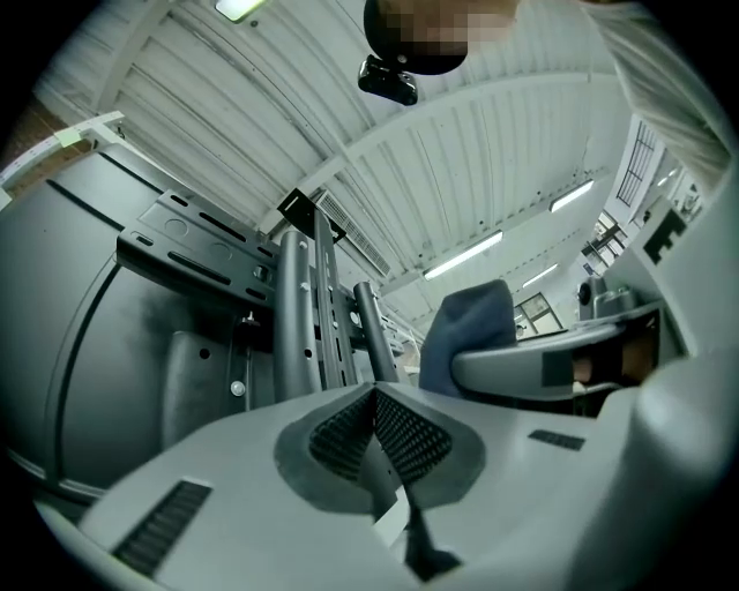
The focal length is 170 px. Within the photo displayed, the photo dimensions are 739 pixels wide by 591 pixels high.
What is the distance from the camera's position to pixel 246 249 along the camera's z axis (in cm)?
23.3

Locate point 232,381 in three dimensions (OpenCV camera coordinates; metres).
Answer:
(-0.160, 0.099, 0.161)

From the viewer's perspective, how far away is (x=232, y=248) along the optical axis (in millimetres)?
212

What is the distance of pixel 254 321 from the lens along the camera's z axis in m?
0.197

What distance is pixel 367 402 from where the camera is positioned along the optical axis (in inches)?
3.83

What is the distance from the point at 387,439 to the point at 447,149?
216.9 centimetres

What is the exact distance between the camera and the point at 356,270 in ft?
6.721

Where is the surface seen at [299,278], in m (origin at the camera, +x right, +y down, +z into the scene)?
(-0.094, -0.024, 0.224)

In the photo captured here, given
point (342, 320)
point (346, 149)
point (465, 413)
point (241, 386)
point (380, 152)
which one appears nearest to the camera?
point (465, 413)

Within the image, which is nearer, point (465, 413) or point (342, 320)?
point (465, 413)

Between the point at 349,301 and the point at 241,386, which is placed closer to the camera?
the point at 241,386

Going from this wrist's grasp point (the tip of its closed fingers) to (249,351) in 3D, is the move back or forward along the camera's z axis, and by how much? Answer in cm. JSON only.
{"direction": "forward", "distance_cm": 9.0}

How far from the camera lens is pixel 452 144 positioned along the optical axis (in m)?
1.320

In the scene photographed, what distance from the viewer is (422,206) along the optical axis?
1.851 meters

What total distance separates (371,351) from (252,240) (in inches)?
11.93

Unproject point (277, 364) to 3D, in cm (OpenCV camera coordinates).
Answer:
(-9.3, 6.9, 15.8)

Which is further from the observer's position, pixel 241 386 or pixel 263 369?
pixel 263 369

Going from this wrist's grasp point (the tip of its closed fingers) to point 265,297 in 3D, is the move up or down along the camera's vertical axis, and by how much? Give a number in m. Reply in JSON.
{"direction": "up", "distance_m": 0.053}

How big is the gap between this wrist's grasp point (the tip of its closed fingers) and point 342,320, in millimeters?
251

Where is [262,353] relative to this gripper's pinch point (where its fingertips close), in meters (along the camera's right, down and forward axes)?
(-0.155, 0.026, 0.103)

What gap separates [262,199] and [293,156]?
0.471 m

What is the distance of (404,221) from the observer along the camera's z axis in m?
1.958

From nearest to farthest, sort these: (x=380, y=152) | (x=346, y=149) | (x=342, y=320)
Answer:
(x=342, y=320) < (x=346, y=149) < (x=380, y=152)

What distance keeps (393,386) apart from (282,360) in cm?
11.7

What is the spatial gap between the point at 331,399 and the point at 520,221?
3508mm

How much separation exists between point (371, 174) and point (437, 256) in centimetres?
165.9

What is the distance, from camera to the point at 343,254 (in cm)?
180.1
